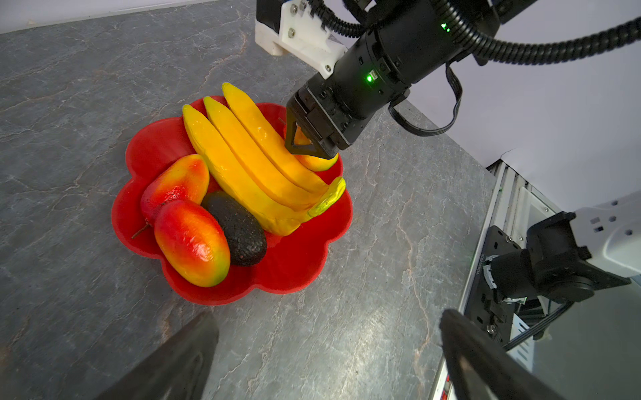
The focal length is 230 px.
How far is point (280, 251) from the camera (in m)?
0.279
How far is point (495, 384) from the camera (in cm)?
6.5
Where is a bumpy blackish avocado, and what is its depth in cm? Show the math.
Pixel: (243, 231)
Edges: (219, 191), (255, 263)
Apparent size = sqrt((255 - 219)**2 + (263 - 191)**2) = 80 px
True size ~ 8.9 cm
Distance = focal length * true size / apparent size = 230 * 8.9 / 80 = 25.6 cm
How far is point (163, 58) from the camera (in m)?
0.370
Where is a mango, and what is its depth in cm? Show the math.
Pixel: (188, 232)
Edges: (167, 204), (220, 282)
Apparent size = sqrt((220 - 167)**2 + (282 - 204)**2) = 94 px
True size ~ 8.1 cm
Distance = focal length * true size / apparent size = 230 * 8.1 / 94 = 19.8 cm
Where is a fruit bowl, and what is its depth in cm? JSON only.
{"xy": [290, 267], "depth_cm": 25.3}
